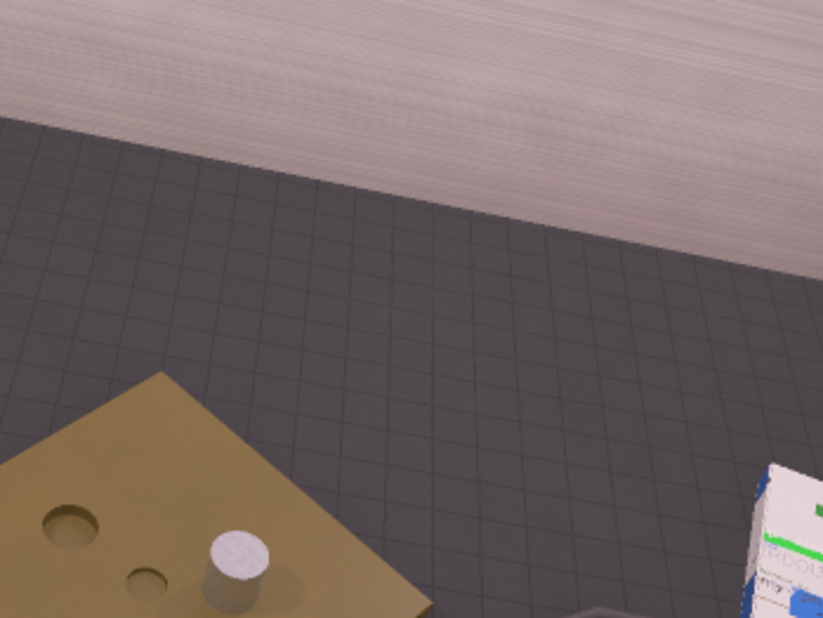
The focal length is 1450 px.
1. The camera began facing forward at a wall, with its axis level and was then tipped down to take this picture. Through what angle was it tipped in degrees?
40°
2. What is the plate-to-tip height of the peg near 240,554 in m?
0.025 m
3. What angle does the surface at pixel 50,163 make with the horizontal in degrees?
0°
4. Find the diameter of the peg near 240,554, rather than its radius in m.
0.024 m
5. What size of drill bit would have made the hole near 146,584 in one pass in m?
0.017 m
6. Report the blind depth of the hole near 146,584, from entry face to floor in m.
0.003 m
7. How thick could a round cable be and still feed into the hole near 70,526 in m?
0.024 m
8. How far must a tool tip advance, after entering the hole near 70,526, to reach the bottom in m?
0.007 m
